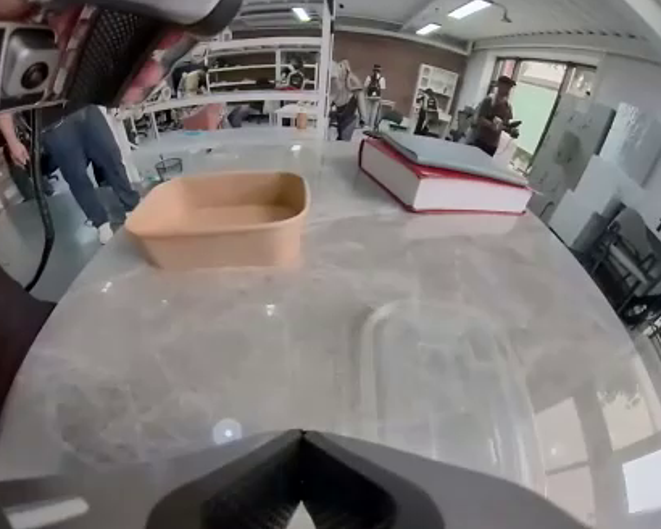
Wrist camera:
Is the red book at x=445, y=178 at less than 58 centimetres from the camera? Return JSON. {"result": true}
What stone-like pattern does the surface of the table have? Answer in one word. Marbled
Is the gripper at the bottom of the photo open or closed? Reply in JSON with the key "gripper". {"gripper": "closed"}
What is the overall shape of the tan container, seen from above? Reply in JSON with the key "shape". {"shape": "rounded rectangle"}
